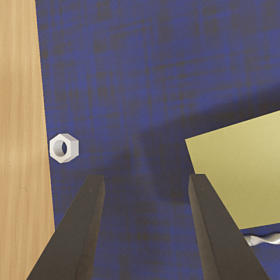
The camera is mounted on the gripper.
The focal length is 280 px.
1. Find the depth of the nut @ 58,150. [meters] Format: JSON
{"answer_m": 0.185}
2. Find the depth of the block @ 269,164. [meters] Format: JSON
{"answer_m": 0.102}
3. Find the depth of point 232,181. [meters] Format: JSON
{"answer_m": 0.108}
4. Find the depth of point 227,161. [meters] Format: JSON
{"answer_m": 0.108}
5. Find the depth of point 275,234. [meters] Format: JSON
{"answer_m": 0.138}
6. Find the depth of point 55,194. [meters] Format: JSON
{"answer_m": 0.192}
